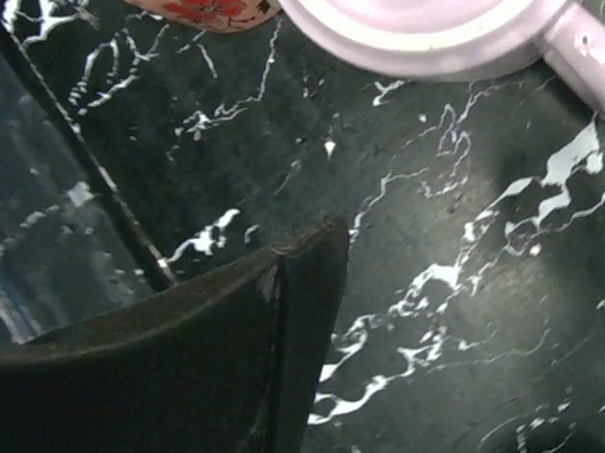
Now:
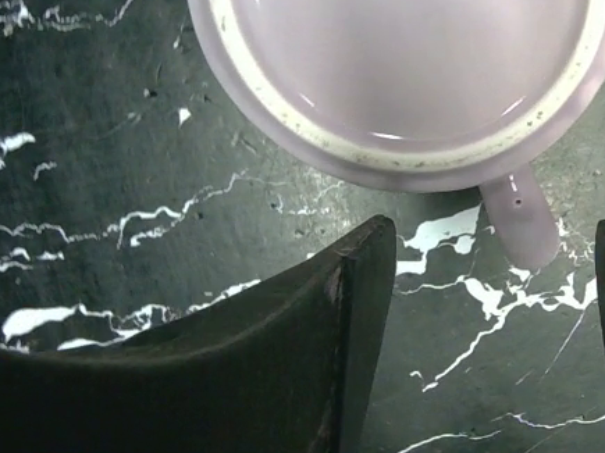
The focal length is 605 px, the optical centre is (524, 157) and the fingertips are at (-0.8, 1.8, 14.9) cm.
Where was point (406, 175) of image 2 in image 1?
[474, 45]
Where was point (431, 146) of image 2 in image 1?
[484, 10]
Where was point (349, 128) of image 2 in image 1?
[415, 21]
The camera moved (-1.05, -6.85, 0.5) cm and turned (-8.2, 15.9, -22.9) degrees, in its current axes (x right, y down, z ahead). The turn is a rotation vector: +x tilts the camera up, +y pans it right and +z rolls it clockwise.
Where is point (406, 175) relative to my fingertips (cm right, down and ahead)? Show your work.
In image 1: (474, 45)
Lens distortion: small
Corrected for the turn = (474, 45) rotated by (8.2, -15.9, 22.9) degrees = (367, -102)
Disparity in y = -102 - 175 = -277 px
Pixels from centre = -102 - 157 = -259 px
Depth = (focal length * move down - pixels from centre * move ahead) / disparity = (605 * (-6.85) - (-259) * 0.5) / (-277) = (-4144.25 - (-129.5)) / (-277) = -4014.75 / (-277) = 14.5 cm
Right of the camera = (x - centre x) * depth / focal length = (406 - 524) * 14.5 / 605 = -2.8 cm
Down from the camera = (y - centre y) * depth / focal length = (175 - 157) * 14.5 / 605 = 0.4 cm
Offset = (right, down, depth) - fingertips = (-2.8, 0.4, 14.5) - (-0.8, 1.8, 14.9) = (-2.0, -1.4, -0.4) cm
Between the fingers? maybe
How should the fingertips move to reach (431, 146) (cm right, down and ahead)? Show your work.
In image 1: (484, 10)
Lens distortion: small
Corrected for the turn = (484, 10) rotated by (8.2, -15.9, 22.9) degrees = (392, -133)
Disparity in y = -133 - 146 = -279 px
Pixels from centre = -133 - 157 = -290 px
Depth = (focal length * move down - pixels from centre * move ahead) / disparity = (605 * (-6.85) - (-290) * 0.5) / (-279) = (-4144.25 - (-145)) / (-279) = -3999.25 / (-279) = 14.3 cm
Right of the camera = (x - centre x) * depth / focal length = (431 - 524) * 14.3 / 605 = -2.2 cm
Down from the camera = (y - centre y) * depth / focal length = (146 - 157) * 14.3 / 605 = -0.3 cm
Offset = (right, down, depth) - fingertips = (-2.2, -0.3, 14.3) - (-0.8, 1.8, 14.9) = (-1.4, -2.1, -0.6) cm
Between the fingers? maybe
